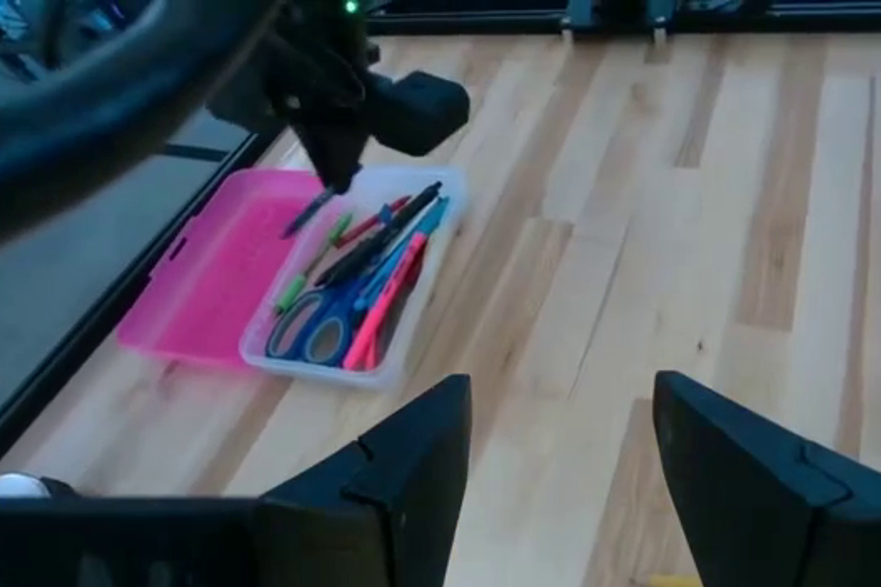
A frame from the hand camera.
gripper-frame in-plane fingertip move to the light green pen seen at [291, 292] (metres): 0.200 left / 0.089 down
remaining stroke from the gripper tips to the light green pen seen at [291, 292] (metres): 0.331
